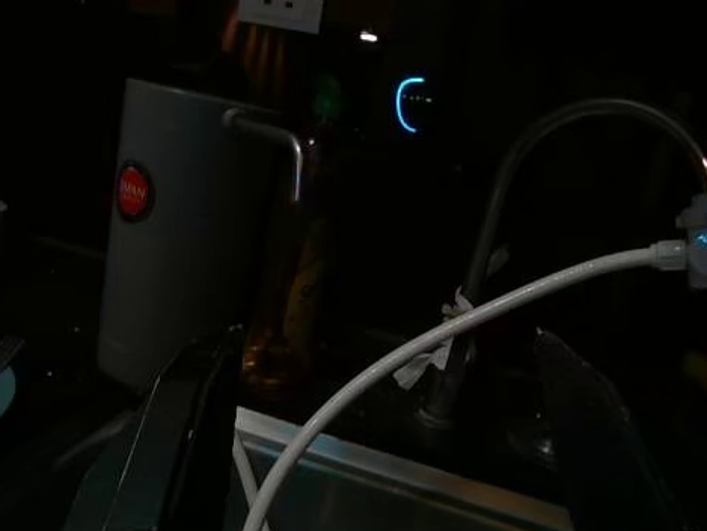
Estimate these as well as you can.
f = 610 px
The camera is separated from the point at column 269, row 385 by 52.9 centimetres.
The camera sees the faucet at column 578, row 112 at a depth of 43.8 centimetres.
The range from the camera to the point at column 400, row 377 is 52.1 centimetres.
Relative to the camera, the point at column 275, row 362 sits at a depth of 52.6 centimetres.
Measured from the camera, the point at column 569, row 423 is 9.6 centimetres away.
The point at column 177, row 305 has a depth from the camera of 46.7 centimetres.
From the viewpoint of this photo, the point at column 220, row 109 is 42.9 centimetres away.
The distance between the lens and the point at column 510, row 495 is 47.1 centimetres.
